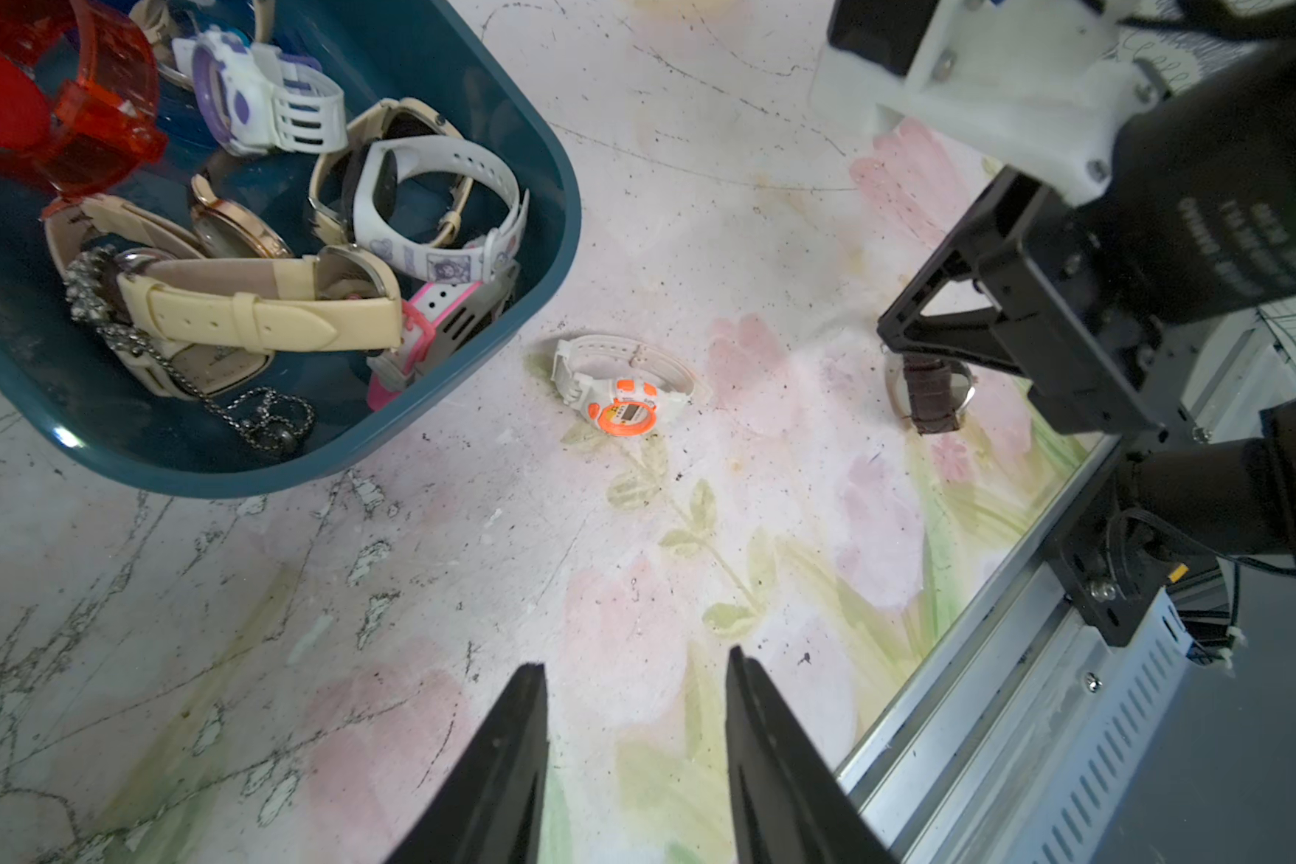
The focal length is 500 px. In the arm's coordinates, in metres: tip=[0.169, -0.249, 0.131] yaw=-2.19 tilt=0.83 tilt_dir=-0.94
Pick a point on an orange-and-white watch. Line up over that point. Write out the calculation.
Orange-and-white watch: at (626, 404)
Going straight down, the gripper lands at: (543, 630)
Gap right in the picture ≈ 0.026 m
Gap up in the picture ≈ 0.085 m
Picture right, in the arm's axes = (cos(yaw), sin(yaw)) = (cos(-2.19), sin(-2.19)) = (-0.580, -0.814)
Picture up, in the arm's axes = (-sin(yaw), cos(yaw)) = (0.814, -0.580)
Move = gap right × picture right + gap up × picture up = 0.026 × (-0.580, -0.814) + 0.085 × (0.814, -0.580) = (0.054, -0.070) m
Goal = tip + move = (0.169, -0.249) + (0.054, -0.070) = (0.223, -0.319) m
Distance to move = √(0.054² + (-0.070)²) = 0.088 m
Lined up to begin with (within 0.02 m)? 0.088 ≥ 0.02, so no
